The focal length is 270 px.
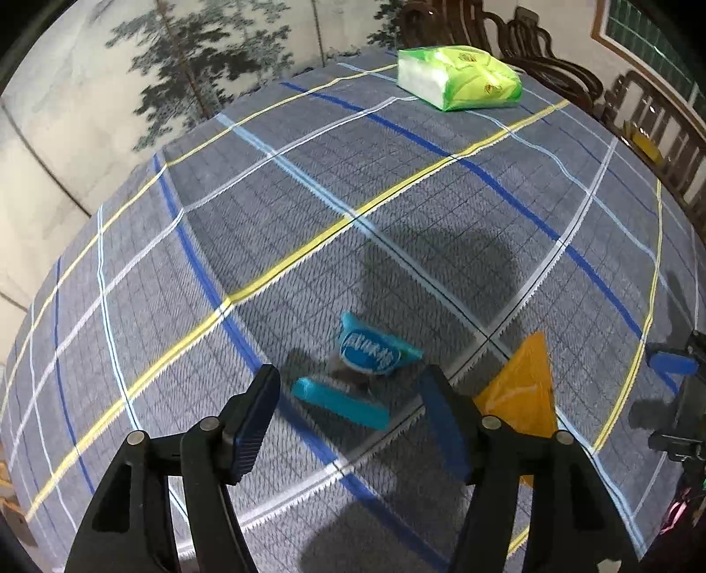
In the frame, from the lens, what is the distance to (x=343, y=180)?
0.188m

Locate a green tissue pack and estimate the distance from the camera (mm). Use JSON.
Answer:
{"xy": [459, 84], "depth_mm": 192}

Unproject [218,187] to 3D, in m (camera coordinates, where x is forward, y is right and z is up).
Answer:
(0.200, -0.115, 0.097)

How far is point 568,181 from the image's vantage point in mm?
179

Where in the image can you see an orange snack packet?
(523, 392)

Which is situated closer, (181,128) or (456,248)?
(456,248)

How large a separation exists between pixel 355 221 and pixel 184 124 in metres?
0.797

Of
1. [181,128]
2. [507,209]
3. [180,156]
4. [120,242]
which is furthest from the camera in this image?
[181,128]

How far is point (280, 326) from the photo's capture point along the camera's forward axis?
0.146 metres

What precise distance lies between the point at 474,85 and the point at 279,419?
0.335m

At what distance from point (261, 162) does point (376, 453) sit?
0.764ft

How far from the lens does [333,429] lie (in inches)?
4.83

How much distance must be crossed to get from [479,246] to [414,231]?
43 millimetres

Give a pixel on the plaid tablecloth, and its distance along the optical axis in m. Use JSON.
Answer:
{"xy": [309, 199], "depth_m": 0.182}

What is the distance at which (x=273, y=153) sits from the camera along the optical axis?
0.694 feet

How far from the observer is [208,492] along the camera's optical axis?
0.047 metres

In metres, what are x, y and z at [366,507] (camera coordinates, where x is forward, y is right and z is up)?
(0.105, 0.007, -0.102)

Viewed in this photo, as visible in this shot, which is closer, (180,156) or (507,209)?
(507,209)

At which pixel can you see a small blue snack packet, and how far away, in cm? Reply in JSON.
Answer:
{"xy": [369, 359], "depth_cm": 11.8}

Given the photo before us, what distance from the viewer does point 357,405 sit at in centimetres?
11.3

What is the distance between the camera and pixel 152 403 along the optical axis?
0.132 m
